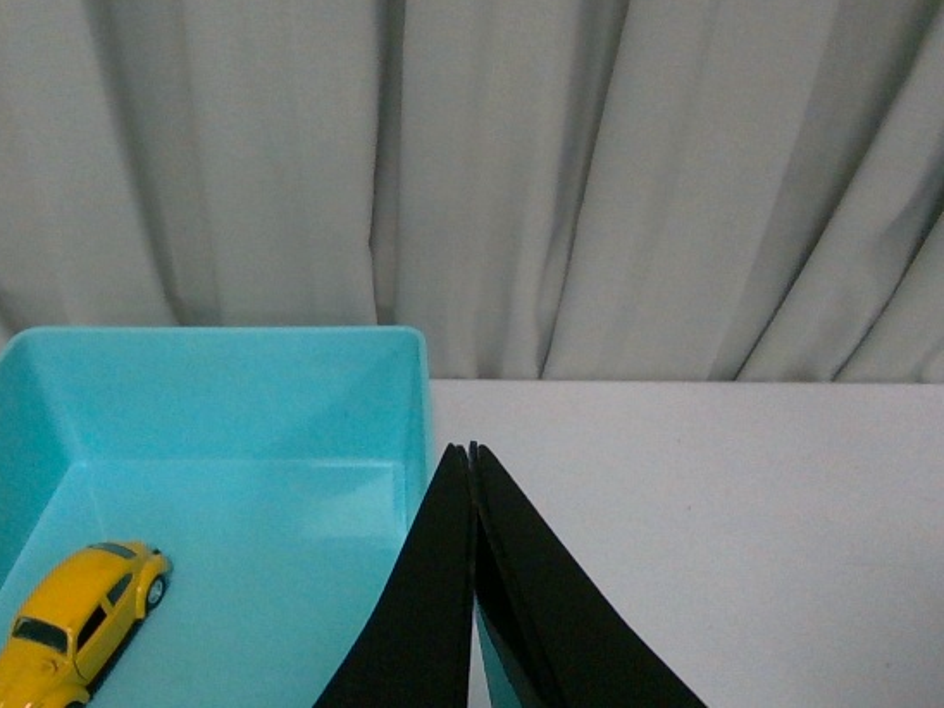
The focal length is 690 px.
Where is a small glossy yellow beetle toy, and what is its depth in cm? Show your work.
Location: (69, 627)
Edge pixels: (25, 603), (110, 664)
Span in the image = sqrt((110 - 25)^2 + (664 - 603)^2) = 105 px
True span: about 4.9 cm
Depth = focal length * true span / span in the image = 690 * 4.9 / 105 = 32.2 cm
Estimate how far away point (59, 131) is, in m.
0.409
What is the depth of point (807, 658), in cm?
34.6
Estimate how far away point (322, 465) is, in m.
0.449
